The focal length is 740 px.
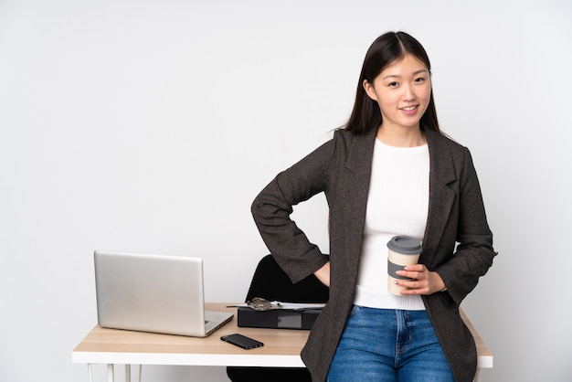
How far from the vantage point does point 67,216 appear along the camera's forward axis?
151 inches

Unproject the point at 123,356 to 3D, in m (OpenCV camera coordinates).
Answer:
(-0.52, 0.53, 2.36)

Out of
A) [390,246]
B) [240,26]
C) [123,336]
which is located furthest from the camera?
[240,26]

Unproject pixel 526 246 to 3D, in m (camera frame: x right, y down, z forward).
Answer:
(1.26, 0.29, 3.86)

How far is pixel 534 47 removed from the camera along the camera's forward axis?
373cm

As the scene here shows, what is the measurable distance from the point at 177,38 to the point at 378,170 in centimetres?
179

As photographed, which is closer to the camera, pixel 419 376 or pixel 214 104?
pixel 419 376

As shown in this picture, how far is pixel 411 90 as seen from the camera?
7.33 ft

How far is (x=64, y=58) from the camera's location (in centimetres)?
375

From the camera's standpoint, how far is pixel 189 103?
12.3 ft

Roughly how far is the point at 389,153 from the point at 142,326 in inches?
41.2

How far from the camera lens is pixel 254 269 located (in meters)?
3.84

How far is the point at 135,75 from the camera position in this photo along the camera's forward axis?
148 inches

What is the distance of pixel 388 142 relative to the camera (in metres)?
2.37

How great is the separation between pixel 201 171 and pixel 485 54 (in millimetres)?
1560

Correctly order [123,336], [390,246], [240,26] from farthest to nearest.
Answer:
[240,26] > [123,336] > [390,246]

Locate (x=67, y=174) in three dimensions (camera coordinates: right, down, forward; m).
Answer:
(-1.13, -0.09, 3.81)

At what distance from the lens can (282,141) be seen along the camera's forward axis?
3758mm

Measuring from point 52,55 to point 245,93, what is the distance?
100 cm

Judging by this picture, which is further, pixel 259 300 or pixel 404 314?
pixel 259 300

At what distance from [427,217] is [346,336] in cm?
44

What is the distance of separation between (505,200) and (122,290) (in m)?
2.14

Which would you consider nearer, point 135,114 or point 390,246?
point 390,246
